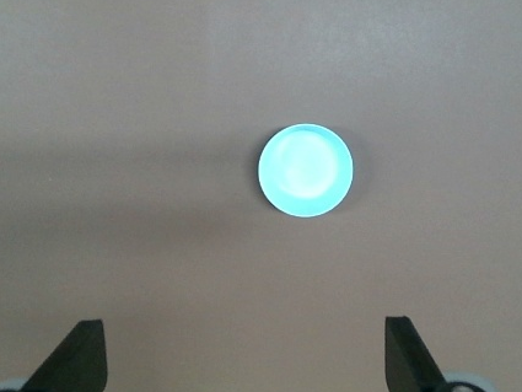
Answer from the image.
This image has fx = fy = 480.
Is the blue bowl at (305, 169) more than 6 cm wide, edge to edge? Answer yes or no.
Yes.
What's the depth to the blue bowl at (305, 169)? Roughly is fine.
Approximately 63 cm.
